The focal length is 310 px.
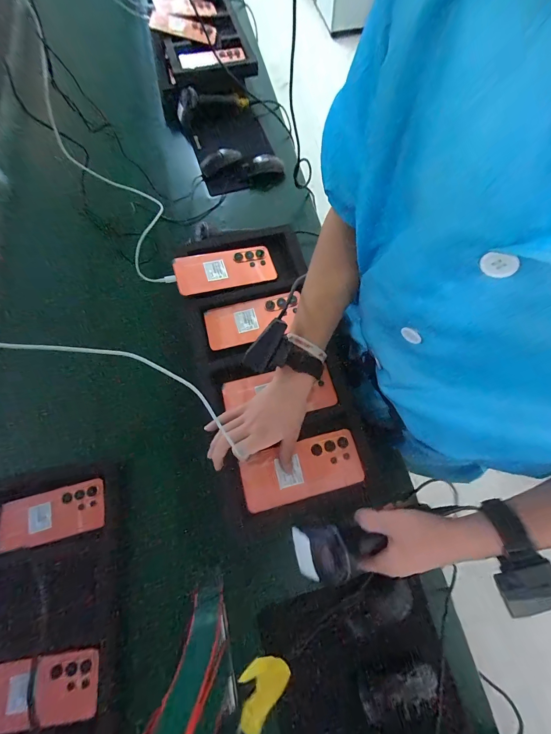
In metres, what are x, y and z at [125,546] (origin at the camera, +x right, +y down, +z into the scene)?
(-0.239, 0.287, 0.519)

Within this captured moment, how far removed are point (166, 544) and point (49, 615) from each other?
18.1cm

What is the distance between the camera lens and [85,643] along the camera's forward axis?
476 millimetres

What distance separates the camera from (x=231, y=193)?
2.494 feet

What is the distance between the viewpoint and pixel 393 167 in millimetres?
246

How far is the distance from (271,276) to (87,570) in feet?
1.84

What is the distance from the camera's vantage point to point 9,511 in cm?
53.0

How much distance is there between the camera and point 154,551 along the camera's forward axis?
0.52 m

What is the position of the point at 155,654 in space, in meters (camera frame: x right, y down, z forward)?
(-0.166, 0.400, 0.455)

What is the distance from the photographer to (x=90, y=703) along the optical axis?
0.45 m

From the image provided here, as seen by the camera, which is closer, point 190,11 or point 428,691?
point 428,691

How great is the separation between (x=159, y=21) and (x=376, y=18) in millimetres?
980

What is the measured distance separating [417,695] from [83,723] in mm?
452

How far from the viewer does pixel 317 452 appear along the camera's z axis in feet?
1.51

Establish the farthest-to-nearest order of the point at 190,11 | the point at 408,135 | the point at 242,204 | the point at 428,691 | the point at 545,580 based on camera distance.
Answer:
1. the point at 190,11
2. the point at 242,204
3. the point at 428,691
4. the point at 545,580
5. the point at 408,135

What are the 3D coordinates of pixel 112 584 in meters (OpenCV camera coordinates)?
(-0.249, 0.334, 0.501)

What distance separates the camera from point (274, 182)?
30.90 inches

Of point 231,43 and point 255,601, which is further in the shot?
point 231,43

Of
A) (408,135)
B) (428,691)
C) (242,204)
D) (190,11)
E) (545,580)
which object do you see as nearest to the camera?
(408,135)

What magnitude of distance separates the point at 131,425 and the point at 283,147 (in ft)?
2.63

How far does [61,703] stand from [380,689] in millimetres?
436

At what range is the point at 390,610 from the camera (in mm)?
468

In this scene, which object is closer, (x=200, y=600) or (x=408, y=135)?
(x=408, y=135)
